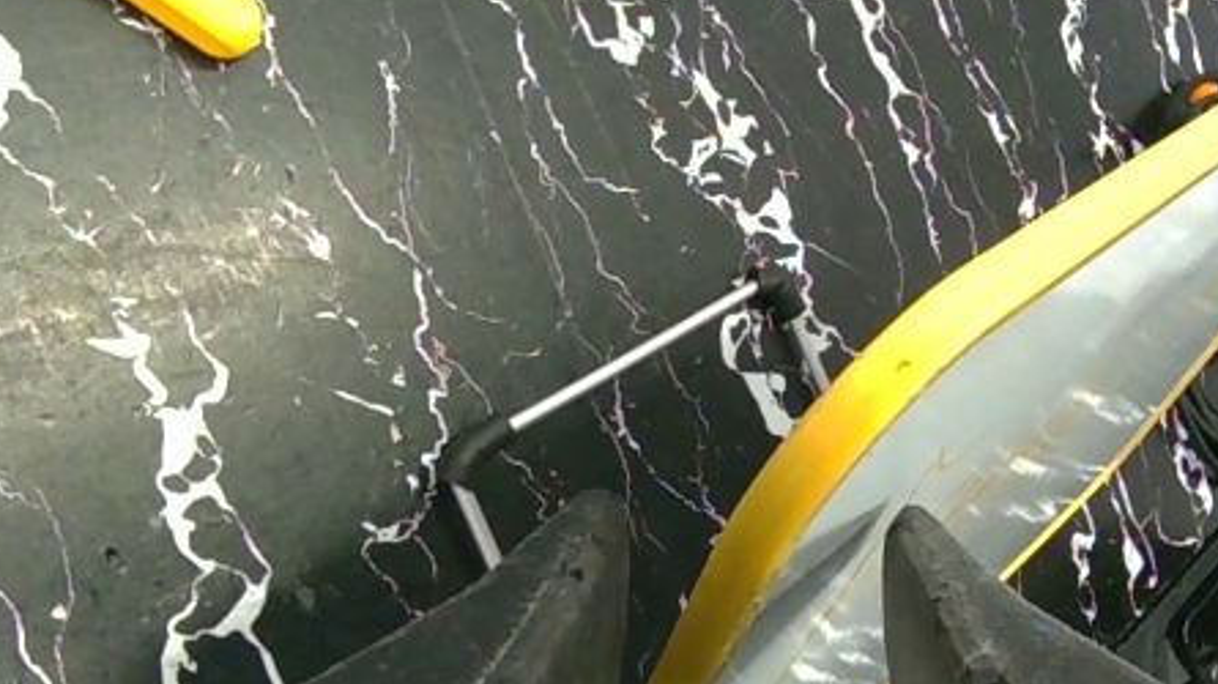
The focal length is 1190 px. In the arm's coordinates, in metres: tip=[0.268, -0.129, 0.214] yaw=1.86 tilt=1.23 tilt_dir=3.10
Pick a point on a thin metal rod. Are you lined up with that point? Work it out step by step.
Thin metal rod: at (598, 378)
Where the gripper would land, going straight down: (214, 572)
Offset right in the picture ≈ 0.109 m
Offset up in the picture ≈ 0.066 m
Picture right, in the arm's axes = (cos(yaw), sin(yaw)) = (cos(1.86), sin(1.86)) = (-0.285, 0.958)
Picture up, in the arm's axes = (-sin(yaw), cos(yaw)) = (-0.958, -0.285)
Move = offset right × picture right + offset up × picture up = 0.109 × (-0.285, 0.958) + 0.066 × (-0.958, -0.285) = (-0.094, 0.086) m
New position = tip + move = (0.268, -0.129) + (-0.094, 0.086) = (0.174, -0.043) m
Length of the move = √((-0.094)² + 0.086²) = 0.127 m
Lined up (within 0.02 m)? 0.127 ≥ 0.02, so no
